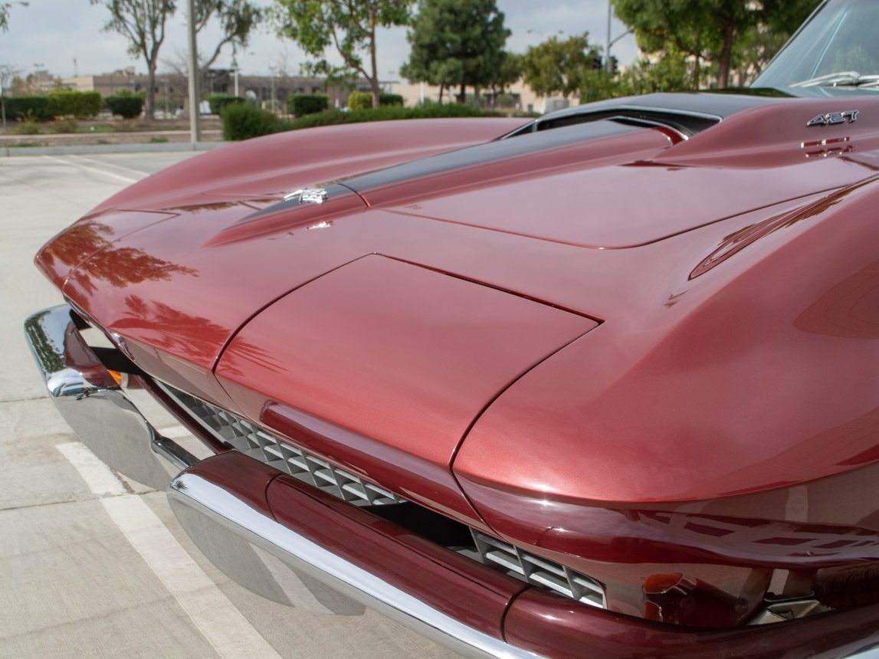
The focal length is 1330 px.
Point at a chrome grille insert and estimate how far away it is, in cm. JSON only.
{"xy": [375, 496], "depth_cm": 176.5}
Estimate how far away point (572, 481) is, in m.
1.473
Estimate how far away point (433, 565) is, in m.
1.628
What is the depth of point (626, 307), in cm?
168.5
